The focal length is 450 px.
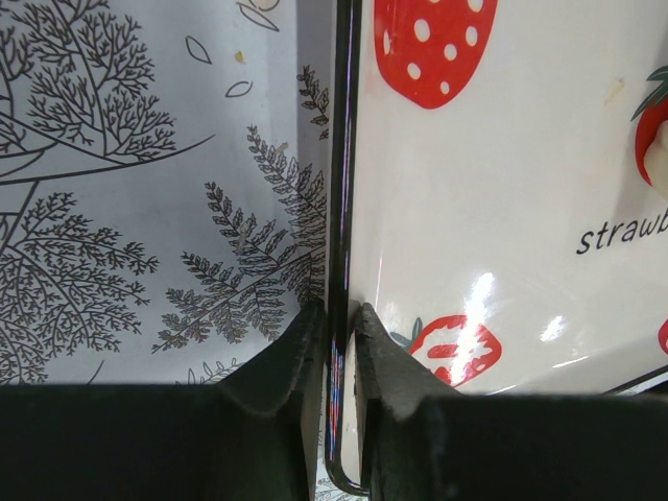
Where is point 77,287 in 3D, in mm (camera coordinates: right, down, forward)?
(-65, 9, 115)

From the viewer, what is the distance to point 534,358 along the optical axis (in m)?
0.219

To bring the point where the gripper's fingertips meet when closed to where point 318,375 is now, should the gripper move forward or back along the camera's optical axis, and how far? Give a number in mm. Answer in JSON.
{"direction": "back", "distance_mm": 31}

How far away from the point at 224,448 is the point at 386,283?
11.6cm

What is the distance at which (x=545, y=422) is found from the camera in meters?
0.032

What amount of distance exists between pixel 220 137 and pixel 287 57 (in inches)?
0.99

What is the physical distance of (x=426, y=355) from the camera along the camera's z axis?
0.181 metres

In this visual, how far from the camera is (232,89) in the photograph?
0.107m

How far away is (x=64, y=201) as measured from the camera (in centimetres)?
10.4

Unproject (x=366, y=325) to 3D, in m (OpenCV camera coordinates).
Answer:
(0.009, 0.019, 0.117)

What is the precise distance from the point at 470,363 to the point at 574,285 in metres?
0.061

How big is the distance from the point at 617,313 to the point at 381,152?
183 millimetres

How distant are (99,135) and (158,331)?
0.057 metres

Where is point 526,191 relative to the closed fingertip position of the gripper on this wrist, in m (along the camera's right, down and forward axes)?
(0.069, -0.042, 0.012)

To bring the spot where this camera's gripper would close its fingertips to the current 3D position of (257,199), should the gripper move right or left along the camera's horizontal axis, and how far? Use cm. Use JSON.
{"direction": "left", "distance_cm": 2.2}

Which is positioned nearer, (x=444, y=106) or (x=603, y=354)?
(x=444, y=106)

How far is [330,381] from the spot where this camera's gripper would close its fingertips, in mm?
28

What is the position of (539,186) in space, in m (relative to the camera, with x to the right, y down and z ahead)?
(0.075, -0.024, 0.162)

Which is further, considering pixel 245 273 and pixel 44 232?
pixel 245 273

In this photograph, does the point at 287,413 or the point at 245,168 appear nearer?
the point at 287,413

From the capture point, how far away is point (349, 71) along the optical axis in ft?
0.371

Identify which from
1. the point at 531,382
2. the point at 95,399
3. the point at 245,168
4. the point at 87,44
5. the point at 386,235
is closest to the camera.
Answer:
the point at 95,399

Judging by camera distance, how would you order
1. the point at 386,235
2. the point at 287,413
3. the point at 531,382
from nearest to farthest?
the point at 287,413
the point at 386,235
the point at 531,382

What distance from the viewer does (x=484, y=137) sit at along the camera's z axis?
0.465 feet

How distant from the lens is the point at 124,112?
0.329ft

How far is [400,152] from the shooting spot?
132 mm

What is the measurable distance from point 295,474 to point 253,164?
76 mm
